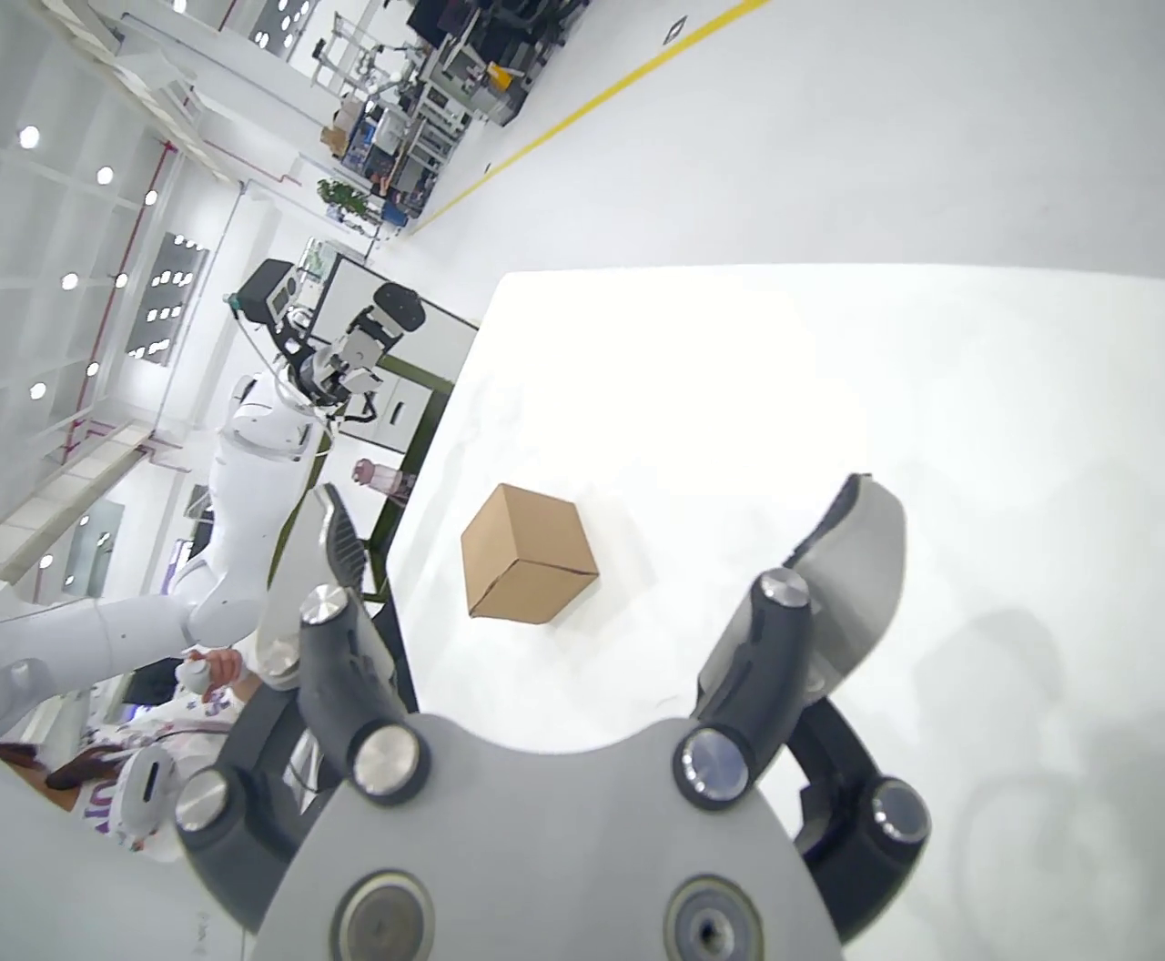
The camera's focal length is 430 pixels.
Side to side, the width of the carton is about 12.3 centimeters.
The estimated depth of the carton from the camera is 33.1 centimeters.
